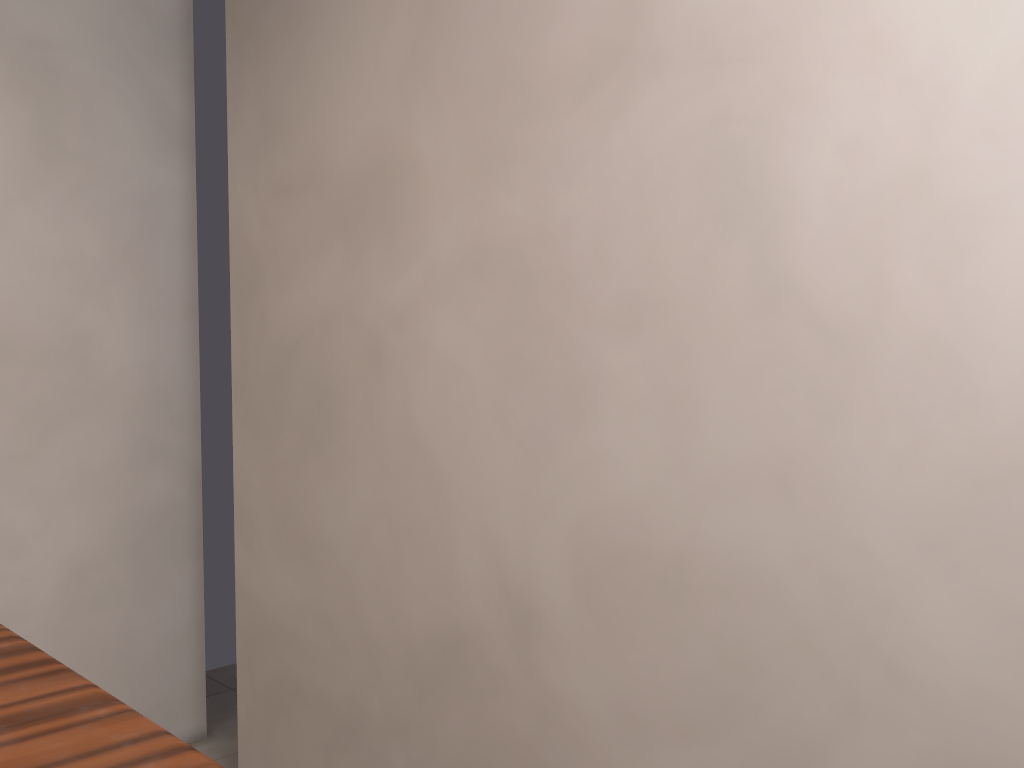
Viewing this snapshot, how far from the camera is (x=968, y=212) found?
108.8 cm

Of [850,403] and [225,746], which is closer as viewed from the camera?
[850,403]

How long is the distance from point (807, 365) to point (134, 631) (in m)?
1.882

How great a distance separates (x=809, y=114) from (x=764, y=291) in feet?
0.744

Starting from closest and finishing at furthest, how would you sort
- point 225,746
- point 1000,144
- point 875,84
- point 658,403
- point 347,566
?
point 1000,144, point 875,84, point 658,403, point 347,566, point 225,746

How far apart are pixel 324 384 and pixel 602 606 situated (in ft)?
2.627

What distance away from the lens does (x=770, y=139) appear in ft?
4.125

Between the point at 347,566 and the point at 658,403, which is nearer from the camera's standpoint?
the point at 658,403

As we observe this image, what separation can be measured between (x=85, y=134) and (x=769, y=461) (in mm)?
1811

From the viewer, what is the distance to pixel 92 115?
90.43 inches

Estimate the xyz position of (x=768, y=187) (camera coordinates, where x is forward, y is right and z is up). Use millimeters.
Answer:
(1262, 332, 254)

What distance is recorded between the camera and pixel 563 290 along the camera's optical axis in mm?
1521

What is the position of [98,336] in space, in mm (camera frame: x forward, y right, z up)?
(2329, -988, 113)

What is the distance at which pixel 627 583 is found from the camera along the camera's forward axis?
4.776 feet

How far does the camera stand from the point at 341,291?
194.0 cm

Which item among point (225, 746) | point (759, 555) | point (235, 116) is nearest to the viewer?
point (759, 555)

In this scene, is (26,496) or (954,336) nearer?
(954,336)

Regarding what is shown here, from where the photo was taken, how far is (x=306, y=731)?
6.887ft

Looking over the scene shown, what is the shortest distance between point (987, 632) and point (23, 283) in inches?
80.43

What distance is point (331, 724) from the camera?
203.0cm

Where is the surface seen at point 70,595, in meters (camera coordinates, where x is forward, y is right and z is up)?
(2.308, -1.045, -0.501)

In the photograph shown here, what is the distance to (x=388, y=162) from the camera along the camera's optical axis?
5.960 feet

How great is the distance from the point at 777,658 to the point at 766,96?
0.733 meters
